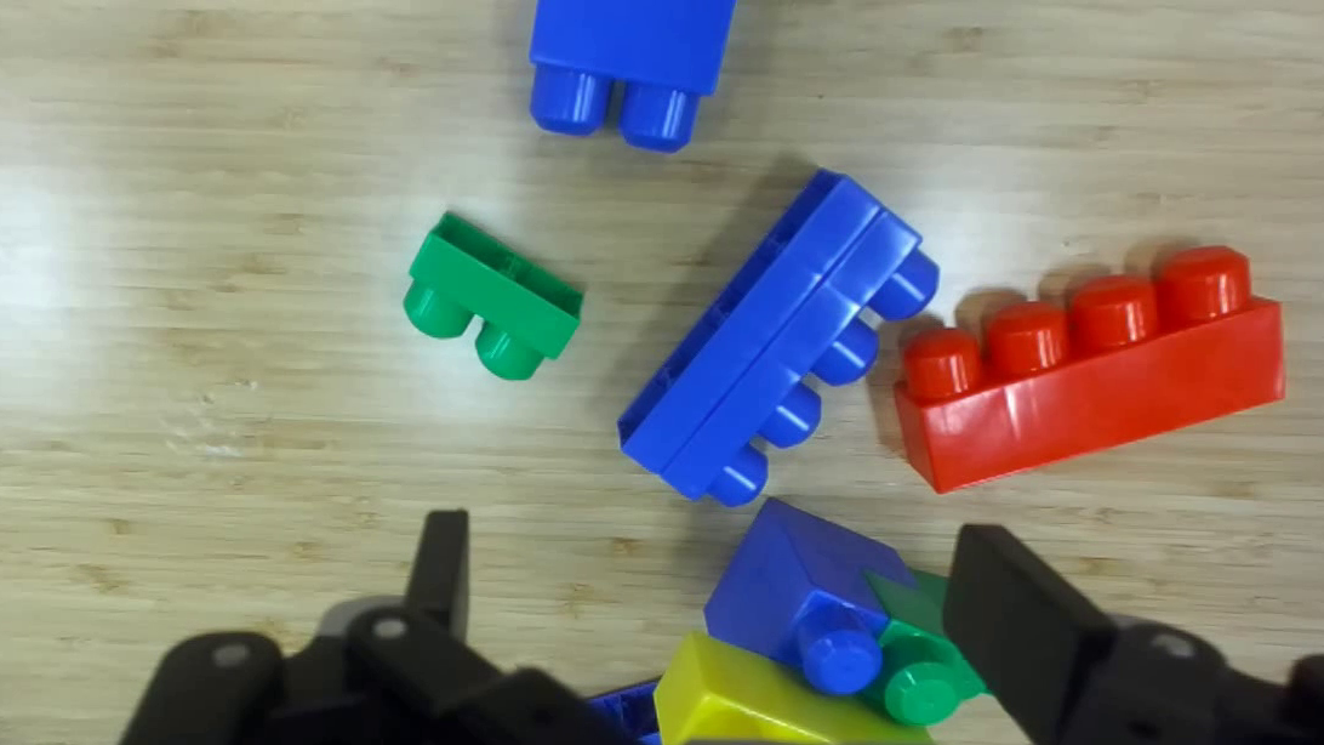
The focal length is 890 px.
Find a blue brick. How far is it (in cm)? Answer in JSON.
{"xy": [649, 44], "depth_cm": 29.0}
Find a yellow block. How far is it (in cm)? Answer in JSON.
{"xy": [730, 695], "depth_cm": 28.7}
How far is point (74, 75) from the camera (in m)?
0.326
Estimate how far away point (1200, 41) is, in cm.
31.7
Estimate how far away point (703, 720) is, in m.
0.284
